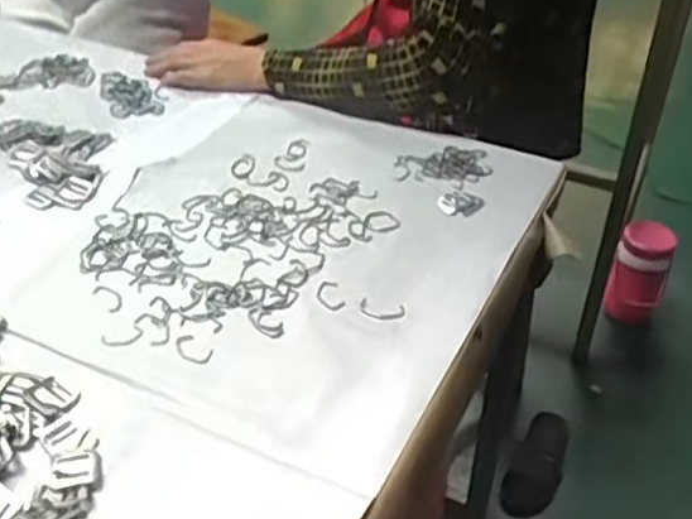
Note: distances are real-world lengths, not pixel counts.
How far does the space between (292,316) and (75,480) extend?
8.37 inches

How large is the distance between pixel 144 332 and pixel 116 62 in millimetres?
481

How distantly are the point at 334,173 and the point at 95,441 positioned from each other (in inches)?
14.41

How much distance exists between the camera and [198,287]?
27.59 inches

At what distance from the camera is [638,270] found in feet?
5.51

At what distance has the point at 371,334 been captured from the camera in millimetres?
670

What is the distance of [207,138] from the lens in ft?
2.87

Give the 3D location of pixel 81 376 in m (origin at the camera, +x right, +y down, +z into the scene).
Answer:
(-0.201, 0.089, 0.627)

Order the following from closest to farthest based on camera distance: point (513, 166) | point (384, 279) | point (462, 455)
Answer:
point (384, 279)
point (513, 166)
point (462, 455)

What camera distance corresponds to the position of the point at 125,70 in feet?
3.28

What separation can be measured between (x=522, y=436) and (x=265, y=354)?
965mm

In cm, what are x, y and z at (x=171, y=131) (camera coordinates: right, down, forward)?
(-18.8, -13.7, 88.8)

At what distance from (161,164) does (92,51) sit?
0.998 feet

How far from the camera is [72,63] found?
3.337 ft

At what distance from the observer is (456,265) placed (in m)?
0.75

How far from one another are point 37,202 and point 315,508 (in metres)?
0.44

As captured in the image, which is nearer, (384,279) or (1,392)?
(1,392)

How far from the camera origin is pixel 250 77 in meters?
0.95

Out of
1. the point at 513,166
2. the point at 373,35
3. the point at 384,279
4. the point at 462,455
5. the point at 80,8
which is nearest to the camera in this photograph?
the point at 384,279

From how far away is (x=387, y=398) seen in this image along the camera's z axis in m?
0.64

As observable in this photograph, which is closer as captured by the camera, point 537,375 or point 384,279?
point 384,279

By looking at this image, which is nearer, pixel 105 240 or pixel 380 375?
pixel 380 375

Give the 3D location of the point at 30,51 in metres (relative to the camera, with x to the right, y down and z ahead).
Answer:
(-0.398, -0.263, 1.047)
